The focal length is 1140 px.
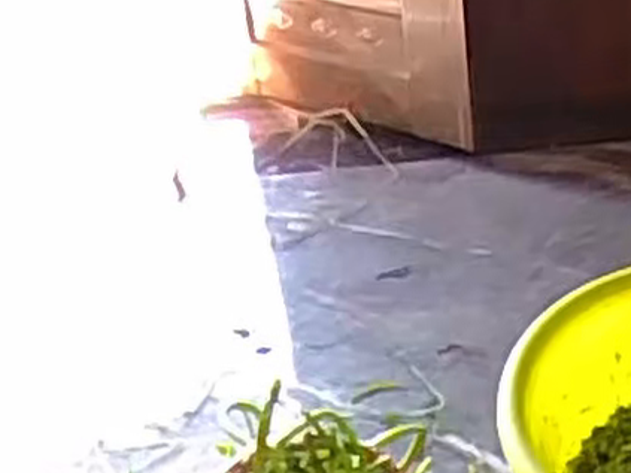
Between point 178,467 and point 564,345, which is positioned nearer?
point 564,345

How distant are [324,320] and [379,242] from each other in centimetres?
24.3

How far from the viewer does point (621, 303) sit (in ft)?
3.243

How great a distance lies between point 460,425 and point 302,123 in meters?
1.075

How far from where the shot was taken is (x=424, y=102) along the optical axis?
2455mm

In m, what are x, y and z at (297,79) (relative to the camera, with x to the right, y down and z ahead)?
(-0.036, -0.325, 2.389)

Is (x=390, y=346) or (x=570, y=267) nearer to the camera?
(x=390, y=346)

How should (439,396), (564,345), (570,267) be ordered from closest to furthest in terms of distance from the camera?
(564,345)
(439,396)
(570,267)

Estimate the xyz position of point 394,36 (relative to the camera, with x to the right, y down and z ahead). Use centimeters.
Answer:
(16.2, -40.9, 233.4)

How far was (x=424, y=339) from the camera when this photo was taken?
5.330 feet

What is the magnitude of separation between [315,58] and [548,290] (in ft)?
2.785

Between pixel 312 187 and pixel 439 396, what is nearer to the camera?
pixel 439 396

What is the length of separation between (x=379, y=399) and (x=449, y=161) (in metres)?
0.826

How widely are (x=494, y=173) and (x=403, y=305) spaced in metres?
0.510

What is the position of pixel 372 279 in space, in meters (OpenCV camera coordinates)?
(0.087, 0.066, 1.740)

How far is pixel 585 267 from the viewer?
1844mm

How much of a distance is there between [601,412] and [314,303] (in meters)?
0.827

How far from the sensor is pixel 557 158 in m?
2.242

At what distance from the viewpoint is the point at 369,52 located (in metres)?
2.332

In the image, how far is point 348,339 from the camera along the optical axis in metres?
1.620

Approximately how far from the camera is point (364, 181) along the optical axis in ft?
7.084

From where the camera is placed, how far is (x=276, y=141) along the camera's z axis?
240.6cm

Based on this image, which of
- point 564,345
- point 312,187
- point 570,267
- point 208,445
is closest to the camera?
point 564,345
